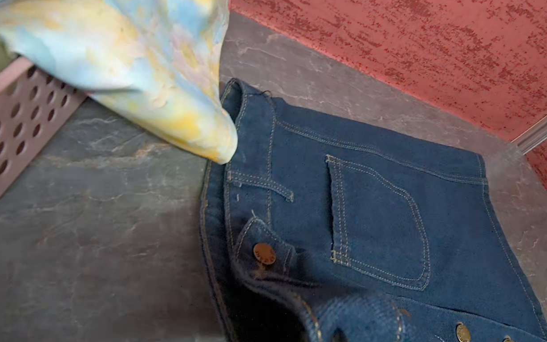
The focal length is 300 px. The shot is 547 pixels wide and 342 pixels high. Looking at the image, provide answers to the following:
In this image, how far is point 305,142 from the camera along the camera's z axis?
33.2 cm

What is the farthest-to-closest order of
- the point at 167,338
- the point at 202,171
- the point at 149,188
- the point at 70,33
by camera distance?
the point at 202,171
the point at 149,188
the point at 167,338
the point at 70,33

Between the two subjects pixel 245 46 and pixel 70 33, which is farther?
pixel 245 46

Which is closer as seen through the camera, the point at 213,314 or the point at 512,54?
the point at 213,314

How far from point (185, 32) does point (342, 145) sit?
19.5 cm

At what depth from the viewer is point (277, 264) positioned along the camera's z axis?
230mm

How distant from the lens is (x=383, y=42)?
20.32 inches

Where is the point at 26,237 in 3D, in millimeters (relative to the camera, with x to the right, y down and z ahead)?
(-142, 37, 203)

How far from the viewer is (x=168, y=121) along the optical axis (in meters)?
0.22

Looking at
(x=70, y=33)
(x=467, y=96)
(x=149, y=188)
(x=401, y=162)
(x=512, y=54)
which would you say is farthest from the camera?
(x=467, y=96)

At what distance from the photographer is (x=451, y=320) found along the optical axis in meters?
0.27

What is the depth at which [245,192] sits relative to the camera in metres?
0.26

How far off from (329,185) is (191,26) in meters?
0.19

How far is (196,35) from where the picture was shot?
0.982 feet

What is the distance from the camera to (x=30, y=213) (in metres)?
0.21

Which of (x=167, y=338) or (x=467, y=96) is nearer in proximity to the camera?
(x=167, y=338)

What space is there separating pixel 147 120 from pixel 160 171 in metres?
0.05

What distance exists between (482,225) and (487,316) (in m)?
0.14

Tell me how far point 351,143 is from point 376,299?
0.935 feet

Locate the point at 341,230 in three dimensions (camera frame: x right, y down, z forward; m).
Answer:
(0.066, 0.052, 0.277)

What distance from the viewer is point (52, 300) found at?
18.9 centimetres

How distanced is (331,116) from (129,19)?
0.24m

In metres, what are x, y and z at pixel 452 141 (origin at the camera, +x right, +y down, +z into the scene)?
(0.346, -0.053, 0.530)
